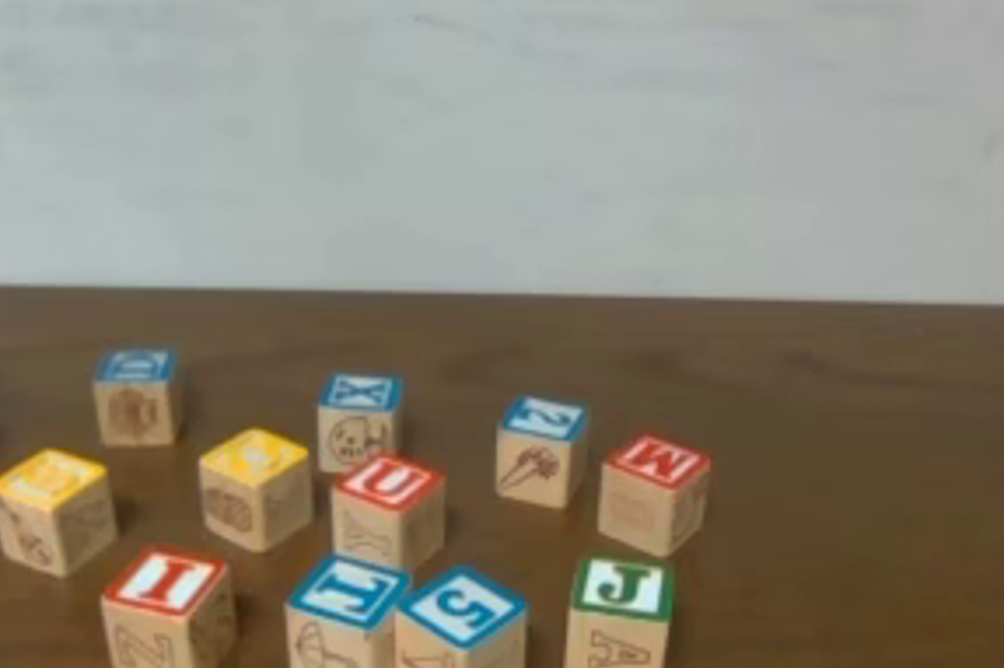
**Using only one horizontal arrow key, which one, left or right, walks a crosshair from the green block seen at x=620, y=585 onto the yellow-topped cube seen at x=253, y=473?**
Left.

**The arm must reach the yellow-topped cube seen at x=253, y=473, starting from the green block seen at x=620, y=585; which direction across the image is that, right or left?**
Left.

